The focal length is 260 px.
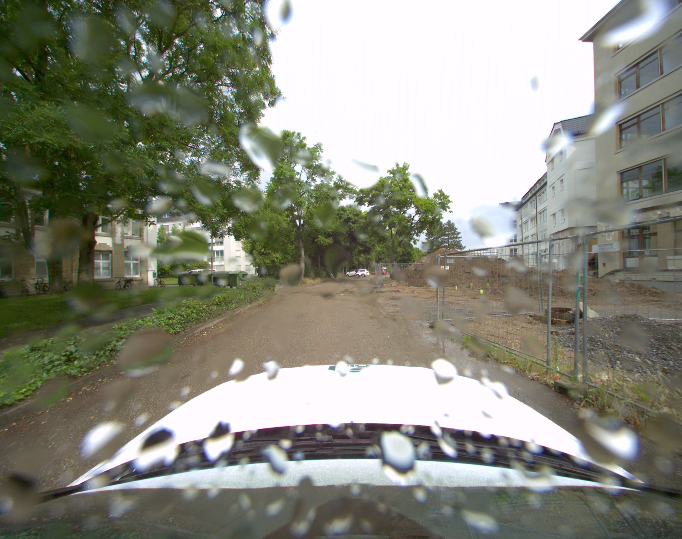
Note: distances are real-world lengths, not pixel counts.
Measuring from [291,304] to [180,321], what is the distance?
6527mm

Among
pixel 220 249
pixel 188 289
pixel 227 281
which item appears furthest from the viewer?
pixel 220 249

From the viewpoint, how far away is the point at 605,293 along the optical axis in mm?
12373

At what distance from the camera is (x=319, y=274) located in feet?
107

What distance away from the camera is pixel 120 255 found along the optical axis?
21.8 metres

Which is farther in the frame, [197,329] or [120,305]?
[120,305]

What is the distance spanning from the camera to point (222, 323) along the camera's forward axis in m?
7.47

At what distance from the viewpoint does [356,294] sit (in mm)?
16938

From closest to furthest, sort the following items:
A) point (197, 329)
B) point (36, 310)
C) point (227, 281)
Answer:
1. point (197, 329)
2. point (36, 310)
3. point (227, 281)

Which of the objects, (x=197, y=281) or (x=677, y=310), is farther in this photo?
(x=197, y=281)

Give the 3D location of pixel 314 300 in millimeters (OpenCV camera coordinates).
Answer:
(-1691, 1755, 13926)

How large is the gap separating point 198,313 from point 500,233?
298ft

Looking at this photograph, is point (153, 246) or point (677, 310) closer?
point (677, 310)

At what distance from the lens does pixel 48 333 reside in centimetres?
605

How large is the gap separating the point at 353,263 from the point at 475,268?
3196cm

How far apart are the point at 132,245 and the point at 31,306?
1465 cm

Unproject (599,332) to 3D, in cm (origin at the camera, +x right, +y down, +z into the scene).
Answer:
(517, 129, 520)

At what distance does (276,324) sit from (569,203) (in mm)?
38953

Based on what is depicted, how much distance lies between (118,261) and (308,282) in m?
16.2

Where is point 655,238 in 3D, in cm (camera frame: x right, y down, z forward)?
(2203, -211, 1815)

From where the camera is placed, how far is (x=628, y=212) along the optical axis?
19.5m

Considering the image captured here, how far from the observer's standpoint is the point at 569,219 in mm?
31318

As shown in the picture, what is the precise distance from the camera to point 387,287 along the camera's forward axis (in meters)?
21.3
